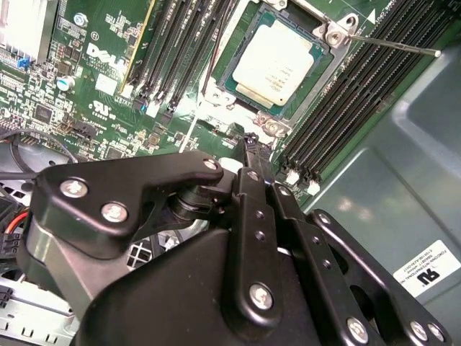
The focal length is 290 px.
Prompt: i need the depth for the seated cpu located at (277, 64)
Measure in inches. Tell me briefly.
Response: The camera sees the seated cpu located at (277, 64) at a depth of 7.2 inches.

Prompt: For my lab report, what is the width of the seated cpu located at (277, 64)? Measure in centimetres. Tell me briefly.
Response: Measured across, the seated cpu located at (277, 64) comes to 4.3 centimetres.

